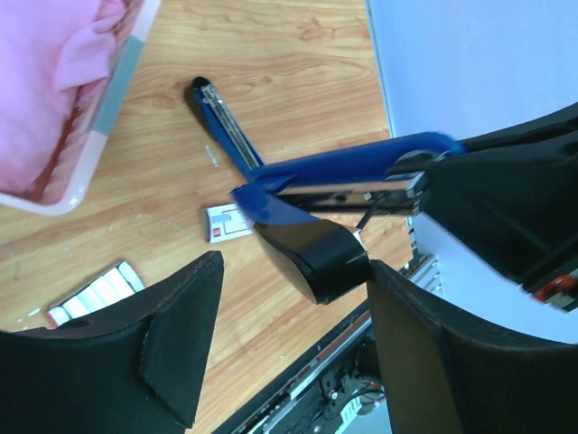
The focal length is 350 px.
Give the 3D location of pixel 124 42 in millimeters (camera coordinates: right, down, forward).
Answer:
(-128, -134, 262)

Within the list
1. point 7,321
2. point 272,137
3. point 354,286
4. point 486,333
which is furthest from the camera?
point 272,137

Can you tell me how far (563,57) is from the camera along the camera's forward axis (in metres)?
0.523

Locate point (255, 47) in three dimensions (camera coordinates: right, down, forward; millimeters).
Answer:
(-50, -217, 440)

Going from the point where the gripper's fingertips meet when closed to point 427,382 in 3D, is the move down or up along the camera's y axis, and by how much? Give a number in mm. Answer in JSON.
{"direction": "down", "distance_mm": 18}

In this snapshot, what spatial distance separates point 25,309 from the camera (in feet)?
0.927

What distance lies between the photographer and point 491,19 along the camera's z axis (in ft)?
1.856

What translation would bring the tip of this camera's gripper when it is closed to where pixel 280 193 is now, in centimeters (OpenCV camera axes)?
(-0.8, -3.5, 6.8)

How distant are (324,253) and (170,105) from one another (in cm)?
30.3

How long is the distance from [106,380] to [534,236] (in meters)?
0.166

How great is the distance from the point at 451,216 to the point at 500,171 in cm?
3.3

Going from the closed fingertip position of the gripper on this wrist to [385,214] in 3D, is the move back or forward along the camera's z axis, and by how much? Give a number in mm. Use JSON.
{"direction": "forward", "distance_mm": 33}

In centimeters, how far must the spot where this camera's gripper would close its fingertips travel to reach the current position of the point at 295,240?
1.3

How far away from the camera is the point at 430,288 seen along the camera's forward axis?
76.8cm

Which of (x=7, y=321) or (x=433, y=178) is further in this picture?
(x=7, y=321)

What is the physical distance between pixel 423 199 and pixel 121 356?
14.6cm

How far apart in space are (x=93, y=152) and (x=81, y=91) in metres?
0.063

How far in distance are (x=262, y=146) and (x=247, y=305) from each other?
19.8 cm

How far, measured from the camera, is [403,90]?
704 mm

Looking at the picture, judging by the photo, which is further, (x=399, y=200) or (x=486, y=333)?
(x=399, y=200)

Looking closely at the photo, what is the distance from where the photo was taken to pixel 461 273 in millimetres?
760

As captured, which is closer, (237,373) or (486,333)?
(486,333)

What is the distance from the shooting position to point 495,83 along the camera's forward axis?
594mm

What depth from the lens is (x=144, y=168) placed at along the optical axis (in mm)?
348

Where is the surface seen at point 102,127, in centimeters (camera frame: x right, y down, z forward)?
(-13.5, -6.5, 24.5)

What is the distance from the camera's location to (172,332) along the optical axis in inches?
3.58

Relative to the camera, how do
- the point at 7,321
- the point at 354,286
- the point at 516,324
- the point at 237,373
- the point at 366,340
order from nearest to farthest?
the point at 354,286 → the point at 7,321 → the point at 237,373 → the point at 366,340 → the point at 516,324
